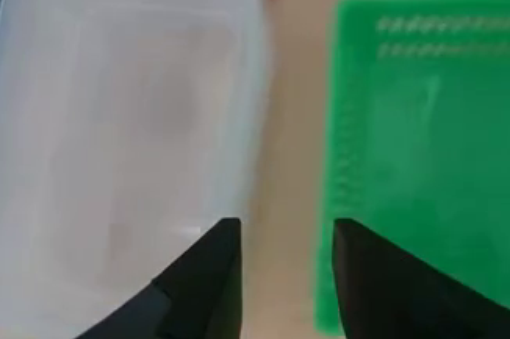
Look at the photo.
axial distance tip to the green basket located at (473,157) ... 5.9 in
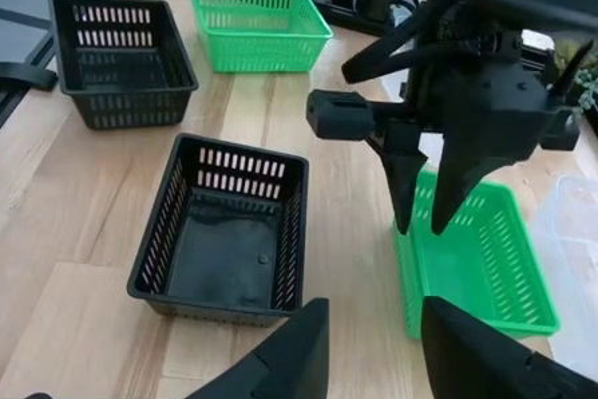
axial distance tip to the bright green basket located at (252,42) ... 16.5 in
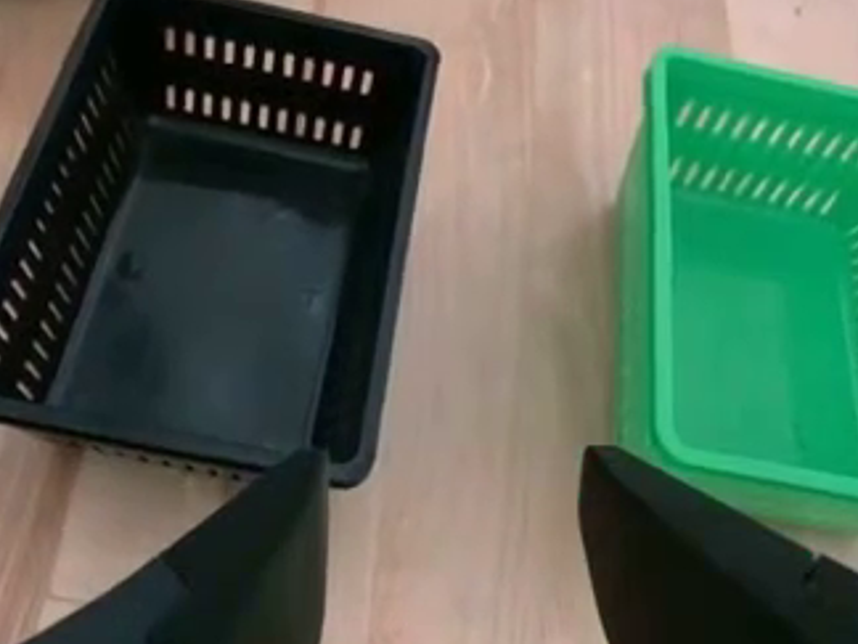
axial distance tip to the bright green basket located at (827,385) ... 7.2 in
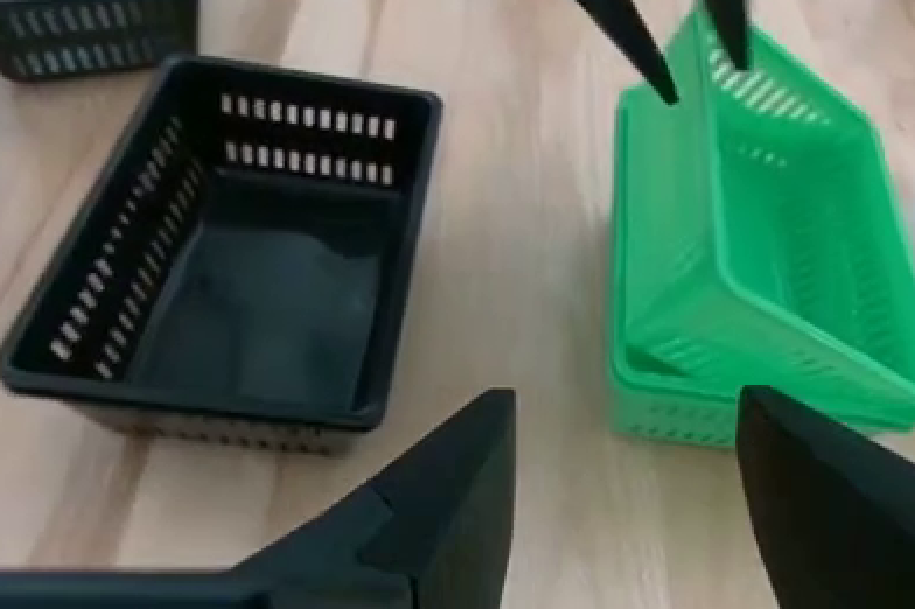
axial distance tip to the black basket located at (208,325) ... 6.9 in
